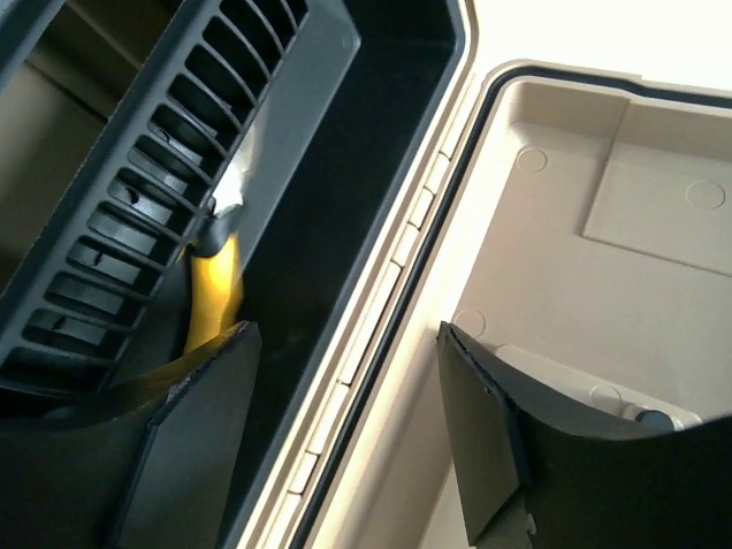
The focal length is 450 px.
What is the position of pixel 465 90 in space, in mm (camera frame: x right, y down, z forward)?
(49, -90, 220)

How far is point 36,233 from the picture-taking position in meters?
0.23

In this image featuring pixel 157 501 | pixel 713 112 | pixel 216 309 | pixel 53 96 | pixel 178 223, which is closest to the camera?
pixel 157 501

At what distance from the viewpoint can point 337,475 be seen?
19.1cm

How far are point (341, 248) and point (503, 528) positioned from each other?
12.7 cm

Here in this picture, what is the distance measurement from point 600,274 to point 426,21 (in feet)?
0.47

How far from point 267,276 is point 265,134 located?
0.06 metres

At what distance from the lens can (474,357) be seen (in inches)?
4.31

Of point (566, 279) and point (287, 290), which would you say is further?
point (566, 279)

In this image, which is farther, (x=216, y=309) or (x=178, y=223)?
(x=216, y=309)

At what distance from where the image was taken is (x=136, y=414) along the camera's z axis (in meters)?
0.07

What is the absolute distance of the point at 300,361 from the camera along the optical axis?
17.7 centimetres

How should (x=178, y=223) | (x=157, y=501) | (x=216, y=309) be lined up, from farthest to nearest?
(x=216, y=309) > (x=178, y=223) > (x=157, y=501)

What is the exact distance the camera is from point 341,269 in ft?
0.61

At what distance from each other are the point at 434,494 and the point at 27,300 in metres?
0.18

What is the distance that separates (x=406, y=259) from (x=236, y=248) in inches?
3.01

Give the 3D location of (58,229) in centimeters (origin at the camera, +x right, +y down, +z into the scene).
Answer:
(-5.9, -0.9, 8.6)

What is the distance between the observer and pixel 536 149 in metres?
0.25

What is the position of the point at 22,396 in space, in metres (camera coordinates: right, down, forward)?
(-0.067, 0.024, 0.087)

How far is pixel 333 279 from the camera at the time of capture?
0.18 m

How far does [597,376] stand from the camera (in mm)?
202

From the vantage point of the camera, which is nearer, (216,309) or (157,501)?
(157,501)

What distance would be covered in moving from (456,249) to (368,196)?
59mm
